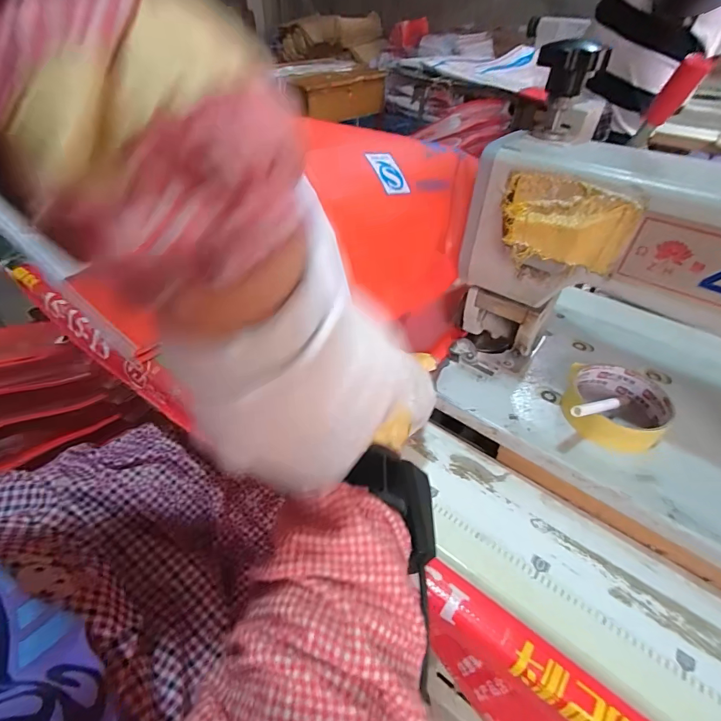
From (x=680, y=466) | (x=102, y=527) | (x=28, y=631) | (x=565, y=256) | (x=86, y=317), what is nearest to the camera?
(x=28, y=631)

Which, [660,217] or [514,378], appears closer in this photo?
[660,217]

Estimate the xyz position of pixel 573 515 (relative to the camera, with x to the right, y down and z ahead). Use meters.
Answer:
(0.189, 0.137, 0.342)

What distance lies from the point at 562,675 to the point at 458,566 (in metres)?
0.087

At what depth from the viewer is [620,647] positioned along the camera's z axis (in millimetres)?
269

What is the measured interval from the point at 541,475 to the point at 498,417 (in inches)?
3.01

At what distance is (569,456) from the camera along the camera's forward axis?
0.324m

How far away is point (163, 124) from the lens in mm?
73

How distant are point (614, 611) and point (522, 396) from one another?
0.177 m

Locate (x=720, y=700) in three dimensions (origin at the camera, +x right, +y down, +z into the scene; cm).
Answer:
(23.4, 22.1, 25.0)

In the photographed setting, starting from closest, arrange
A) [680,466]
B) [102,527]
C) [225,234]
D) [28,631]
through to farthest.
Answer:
1. [225,234]
2. [28,631]
3. [680,466]
4. [102,527]

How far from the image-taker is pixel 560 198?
0.274 metres

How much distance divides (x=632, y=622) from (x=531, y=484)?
0.116 metres

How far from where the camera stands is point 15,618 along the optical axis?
18.1 centimetres

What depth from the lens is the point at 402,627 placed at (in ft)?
0.576

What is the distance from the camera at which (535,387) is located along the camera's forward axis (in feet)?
1.256

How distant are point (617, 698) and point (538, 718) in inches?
14.14

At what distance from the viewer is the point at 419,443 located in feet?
1.282

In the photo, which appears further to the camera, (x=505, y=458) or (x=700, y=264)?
(x=505, y=458)

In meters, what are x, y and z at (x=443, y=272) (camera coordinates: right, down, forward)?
(0.076, -0.081, 0.354)

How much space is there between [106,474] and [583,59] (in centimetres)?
55.6

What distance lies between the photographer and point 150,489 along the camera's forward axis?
44.9cm

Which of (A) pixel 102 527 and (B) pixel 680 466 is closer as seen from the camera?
(B) pixel 680 466
